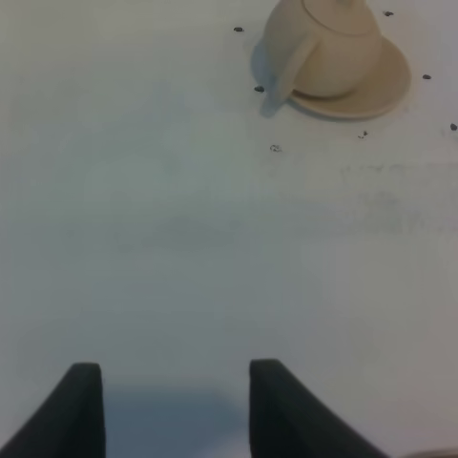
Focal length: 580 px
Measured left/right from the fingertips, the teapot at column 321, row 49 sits 11 centimetres right.
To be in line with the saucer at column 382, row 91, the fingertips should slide 17 centimetres right.
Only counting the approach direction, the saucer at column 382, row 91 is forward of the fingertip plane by 36 centimetres.
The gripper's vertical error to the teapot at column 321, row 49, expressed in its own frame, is 3 centimetres up.
